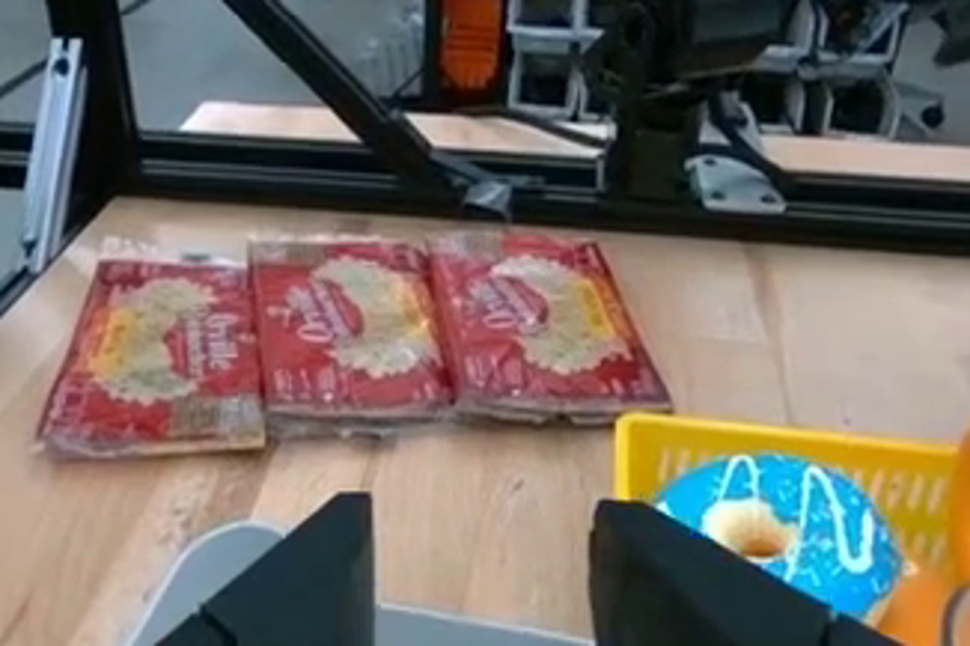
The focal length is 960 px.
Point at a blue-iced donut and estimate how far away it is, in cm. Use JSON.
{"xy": [781, 507], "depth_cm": 31.9}
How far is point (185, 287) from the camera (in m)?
0.530
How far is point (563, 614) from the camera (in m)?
0.358
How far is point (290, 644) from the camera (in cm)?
6.9
